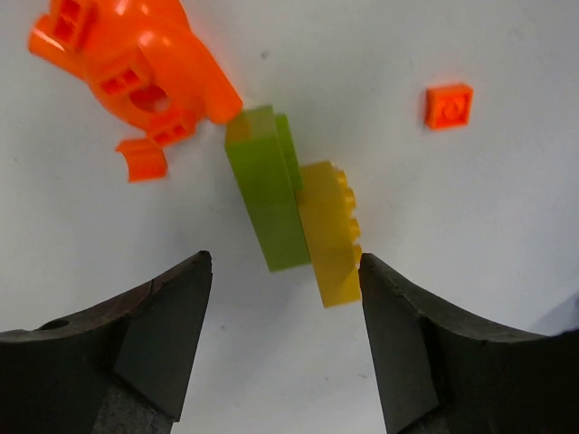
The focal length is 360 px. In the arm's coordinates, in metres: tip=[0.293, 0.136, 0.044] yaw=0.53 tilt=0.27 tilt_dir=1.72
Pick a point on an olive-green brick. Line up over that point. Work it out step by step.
Olive-green brick: at (269, 194)
Going straight down, the gripper lands at: (283, 253)
Gap right in the picture ≈ -0.005 m
Gap up in the picture ≈ 0.029 m
Picture right, in the arm's axes = (cos(yaw), sin(yaw)) = (cos(0.53), sin(0.53)) = (0.863, 0.506)
Picture up, in the arm's axes = (-sin(yaw), cos(yaw)) = (-0.506, 0.863)
Move = gap right * picture right + gap up * picture up = -0.005 * (0.863, 0.506) + 0.029 * (-0.506, 0.863) = (-0.019, 0.022) m
New position = tip + move = (0.293, 0.136) + (-0.019, 0.022) = (0.274, 0.158) m
Distance to move = sqrt((-0.019)^2 + 0.022^2) = 0.029 m
Already lined up (within 0.02 m)? 0.029 >= 0.02, so no
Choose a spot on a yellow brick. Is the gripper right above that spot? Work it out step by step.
Yellow brick: at (330, 235)
Going straight down, the gripper lands at: (283, 253)
Gap right in the picture ≈ 0.019 m
Gap up in the picture ≈ 0.009 m
Picture right, in the arm's axes = (cos(yaw), sin(yaw)) = (cos(0.53), sin(0.53)) = (0.863, 0.506)
Picture up, in the arm's axes = (-sin(yaw), cos(yaw)) = (-0.506, 0.863)
Move = gap right * picture right + gap up * picture up = 0.019 * (0.863, 0.506) + 0.009 * (-0.506, 0.863) = (0.012, 0.017) m
New position = tip + move = (0.293, 0.136) + (0.012, 0.017) = (0.305, 0.153) m
Distance to move = sqrt(0.012^2 + 0.017^2) = 0.021 m
Lined up (within 0.02 m)? 0.021 >= 0.02, so no
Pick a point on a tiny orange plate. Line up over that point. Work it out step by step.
Tiny orange plate: at (449, 106)
Going straight down, the gripper lands at: (283, 253)
Gap right in the picture ≈ 0.071 m
Gap up in the picture ≈ 0.054 m
Picture right, in the arm's axes = (cos(yaw), sin(yaw)) = (cos(0.53), sin(0.53)) = (0.863, 0.506)
Picture up, in the arm's axes = (-sin(yaw), cos(yaw)) = (-0.506, 0.863)
Move = gap right * picture right + gap up * picture up = 0.071 * (0.863, 0.506) + 0.054 * (-0.506, 0.863) = (0.034, 0.083) m
New position = tip + move = (0.293, 0.136) + (0.034, 0.083) = (0.327, 0.219) m
Distance to move = sqrt(0.034^2 + 0.083^2) = 0.090 m
Already lined up (within 0.02 m)? 0.090 >= 0.02, so no
